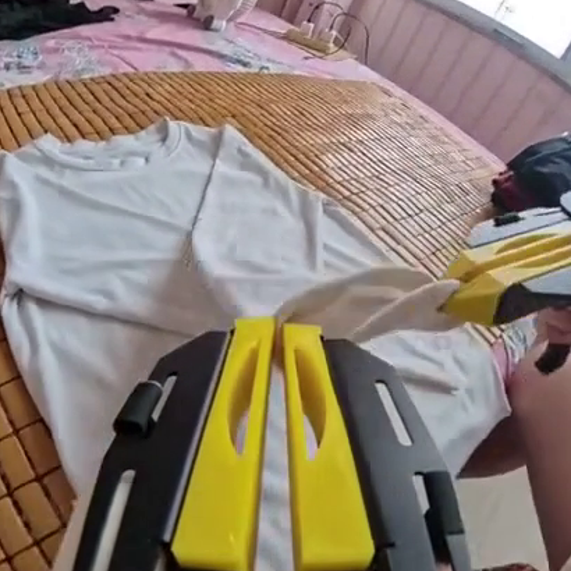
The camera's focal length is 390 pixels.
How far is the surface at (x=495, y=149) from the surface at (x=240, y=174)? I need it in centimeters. About 171.3 cm.
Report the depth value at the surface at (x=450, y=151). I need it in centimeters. About 115.0 cm.
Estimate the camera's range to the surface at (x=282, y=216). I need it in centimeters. About 58.2 cm.
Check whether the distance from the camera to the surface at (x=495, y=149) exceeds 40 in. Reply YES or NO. YES.
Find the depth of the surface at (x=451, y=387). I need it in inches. About 17.8 in.
